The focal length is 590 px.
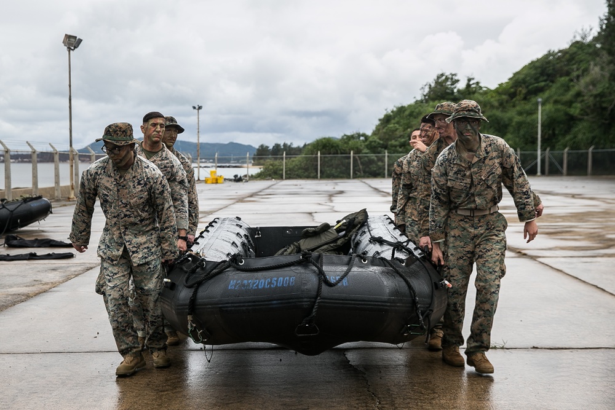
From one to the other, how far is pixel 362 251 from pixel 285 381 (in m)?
1.43

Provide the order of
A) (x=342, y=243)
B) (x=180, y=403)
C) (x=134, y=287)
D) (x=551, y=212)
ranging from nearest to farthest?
(x=180, y=403)
(x=134, y=287)
(x=342, y=243)
(x=551, y=212)

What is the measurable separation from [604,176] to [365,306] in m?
42.5

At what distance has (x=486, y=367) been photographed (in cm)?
421

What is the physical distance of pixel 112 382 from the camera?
13.7 ft

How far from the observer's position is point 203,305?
383 centimetres

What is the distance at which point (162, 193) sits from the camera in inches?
170

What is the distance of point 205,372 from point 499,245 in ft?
7.69

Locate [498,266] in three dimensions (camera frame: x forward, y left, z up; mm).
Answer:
(4242, -1372, -442)

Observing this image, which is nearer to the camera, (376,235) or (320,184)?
(376,235)

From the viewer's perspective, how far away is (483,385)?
405 centimetres

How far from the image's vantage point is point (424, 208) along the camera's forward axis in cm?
546

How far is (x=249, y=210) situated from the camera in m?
16.9

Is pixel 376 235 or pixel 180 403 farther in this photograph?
pixel 376 235

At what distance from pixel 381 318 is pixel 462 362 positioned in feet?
3.33

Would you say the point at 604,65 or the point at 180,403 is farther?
the point at 604,65

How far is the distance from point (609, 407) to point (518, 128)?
4859 cm

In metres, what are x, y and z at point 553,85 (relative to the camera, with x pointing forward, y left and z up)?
(56.09, -23.35, 11.34)

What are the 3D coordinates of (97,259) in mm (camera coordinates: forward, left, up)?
(9062, 3224, -840)

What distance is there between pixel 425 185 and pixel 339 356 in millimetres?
1801

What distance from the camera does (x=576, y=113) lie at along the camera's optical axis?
4556cm

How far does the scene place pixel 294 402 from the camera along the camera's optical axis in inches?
149

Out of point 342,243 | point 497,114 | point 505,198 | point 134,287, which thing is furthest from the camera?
point 497,114
